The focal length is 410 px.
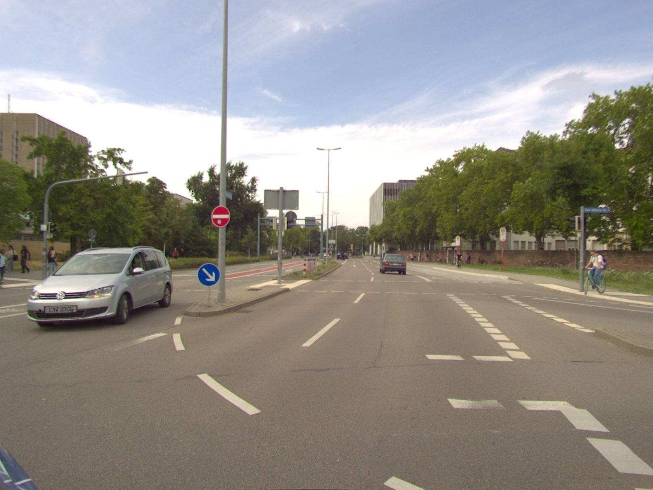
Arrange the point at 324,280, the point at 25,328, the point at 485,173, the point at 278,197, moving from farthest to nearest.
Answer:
the point at 485,173 → the point at 324,280 → the point at 278,197 → the point at 25,328

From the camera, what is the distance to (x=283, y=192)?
19605 millimetres

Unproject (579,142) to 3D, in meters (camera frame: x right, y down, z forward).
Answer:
(19.92, -7.82, 32.81)

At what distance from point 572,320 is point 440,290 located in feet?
24.5

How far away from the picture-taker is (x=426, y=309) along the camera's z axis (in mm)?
10885

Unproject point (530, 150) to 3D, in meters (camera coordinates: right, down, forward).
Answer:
(24.49, -10.97, 49.83)

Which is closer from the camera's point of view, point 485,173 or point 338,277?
point 338,277

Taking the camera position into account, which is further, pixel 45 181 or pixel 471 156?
pixel 471 156

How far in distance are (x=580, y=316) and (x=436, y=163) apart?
216ft

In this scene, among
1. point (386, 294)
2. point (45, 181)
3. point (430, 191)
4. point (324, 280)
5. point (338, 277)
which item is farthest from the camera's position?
point (430, 191)

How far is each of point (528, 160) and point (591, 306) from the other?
44.5 metres

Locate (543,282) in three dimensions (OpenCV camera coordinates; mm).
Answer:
(10899, 1836, 20867)

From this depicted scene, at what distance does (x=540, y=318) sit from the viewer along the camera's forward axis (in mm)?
9348

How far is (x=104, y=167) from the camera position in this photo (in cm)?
4007

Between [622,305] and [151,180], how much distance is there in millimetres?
54628

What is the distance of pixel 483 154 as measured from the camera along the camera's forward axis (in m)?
65.0

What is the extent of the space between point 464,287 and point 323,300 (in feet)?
25.3

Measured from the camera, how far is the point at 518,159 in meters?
52.3

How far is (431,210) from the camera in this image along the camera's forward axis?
66.8m

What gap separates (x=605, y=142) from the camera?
1217 inches

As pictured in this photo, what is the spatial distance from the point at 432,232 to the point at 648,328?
71163 mm

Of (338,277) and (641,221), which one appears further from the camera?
(641,221)

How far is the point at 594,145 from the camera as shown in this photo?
104 ft
